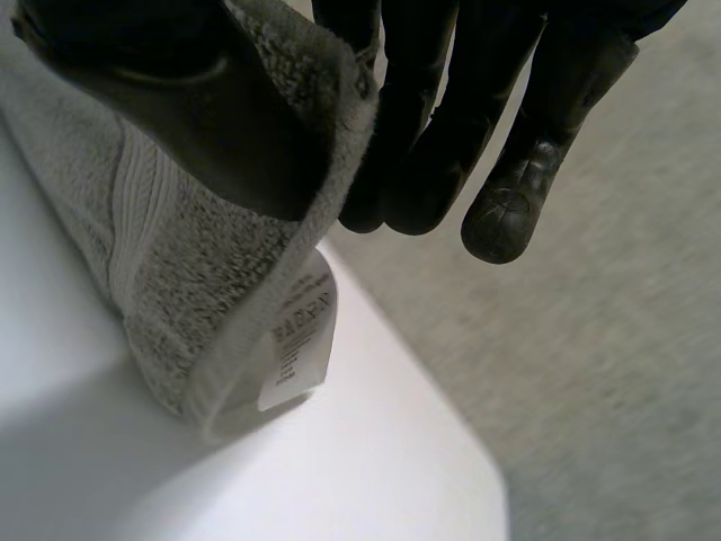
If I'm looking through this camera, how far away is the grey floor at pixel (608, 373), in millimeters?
650 mm
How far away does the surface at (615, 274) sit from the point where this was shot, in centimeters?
62.9 cm
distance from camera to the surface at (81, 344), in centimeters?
25.9 cm
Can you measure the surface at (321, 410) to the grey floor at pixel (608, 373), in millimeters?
468 mm
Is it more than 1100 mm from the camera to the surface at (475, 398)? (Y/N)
N
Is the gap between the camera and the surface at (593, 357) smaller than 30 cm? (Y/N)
N
